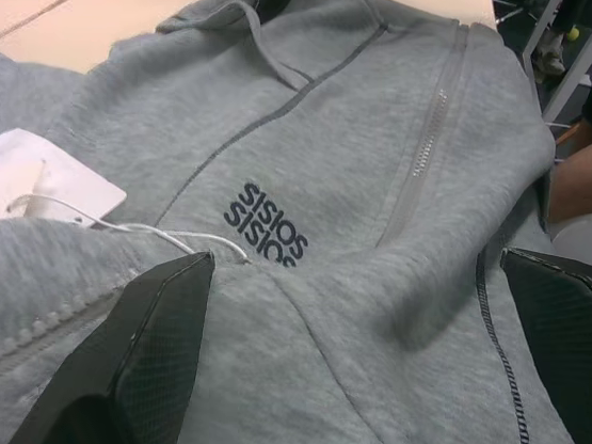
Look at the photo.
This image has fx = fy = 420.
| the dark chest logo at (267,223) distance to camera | 0.158m. |
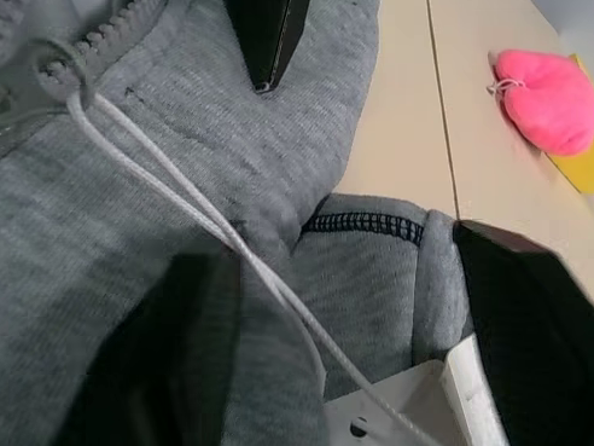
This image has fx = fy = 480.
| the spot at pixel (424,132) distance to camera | 0.253m. |
